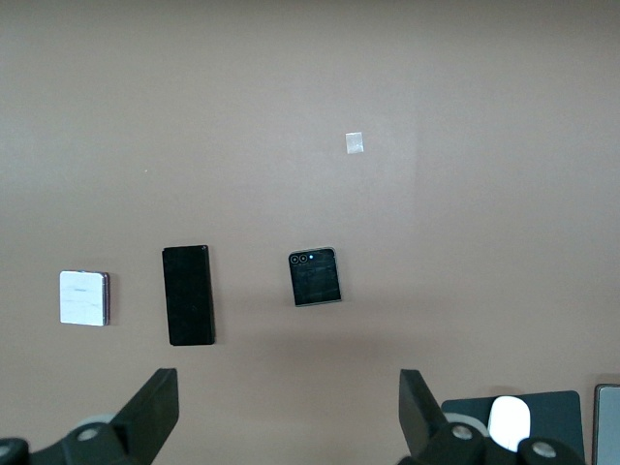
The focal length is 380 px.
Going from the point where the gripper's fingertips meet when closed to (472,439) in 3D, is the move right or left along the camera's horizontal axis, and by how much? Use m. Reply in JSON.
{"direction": "right", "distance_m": 0.053}

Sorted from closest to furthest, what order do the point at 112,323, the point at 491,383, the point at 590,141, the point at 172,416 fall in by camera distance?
1. the point at 172,416
2. the point at 590,141
3. the point at 491,383
4. the point at 112,323

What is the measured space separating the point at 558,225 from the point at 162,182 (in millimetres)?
595

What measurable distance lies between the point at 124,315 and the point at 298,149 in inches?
15.23

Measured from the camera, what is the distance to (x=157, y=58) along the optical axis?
1.837 feet

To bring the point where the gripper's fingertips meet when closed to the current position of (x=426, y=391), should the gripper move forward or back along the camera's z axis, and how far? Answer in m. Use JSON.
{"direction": "back", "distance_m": 0.036}

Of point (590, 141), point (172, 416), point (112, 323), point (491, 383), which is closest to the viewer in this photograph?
point (172, 416)

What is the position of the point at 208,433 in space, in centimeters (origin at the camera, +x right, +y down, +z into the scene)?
(-17.2, 32.5, 61.5)

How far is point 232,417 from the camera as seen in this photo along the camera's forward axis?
609 mm

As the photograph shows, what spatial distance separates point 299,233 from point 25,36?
51.7cm

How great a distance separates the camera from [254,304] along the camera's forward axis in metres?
0.59

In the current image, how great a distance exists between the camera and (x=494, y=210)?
54.7 centimetres

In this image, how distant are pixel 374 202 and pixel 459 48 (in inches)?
9.74

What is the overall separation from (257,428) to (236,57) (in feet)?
1.90

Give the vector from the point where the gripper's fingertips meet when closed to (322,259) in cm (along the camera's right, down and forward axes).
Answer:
(2.4, -2.8, 40.6)

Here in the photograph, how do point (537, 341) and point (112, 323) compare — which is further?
point (112, 323)

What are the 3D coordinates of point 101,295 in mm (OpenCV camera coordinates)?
(-337, 94, 593)

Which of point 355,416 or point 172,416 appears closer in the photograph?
point 172,416

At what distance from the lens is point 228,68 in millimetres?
554

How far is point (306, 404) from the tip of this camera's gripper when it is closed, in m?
0.48

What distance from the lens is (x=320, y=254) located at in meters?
0.57

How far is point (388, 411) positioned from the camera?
0.59m

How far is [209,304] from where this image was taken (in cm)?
58.8

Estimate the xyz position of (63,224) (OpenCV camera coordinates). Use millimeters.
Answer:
(-401, -20, 598)

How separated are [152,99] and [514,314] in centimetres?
63.6

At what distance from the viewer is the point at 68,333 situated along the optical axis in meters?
0.62
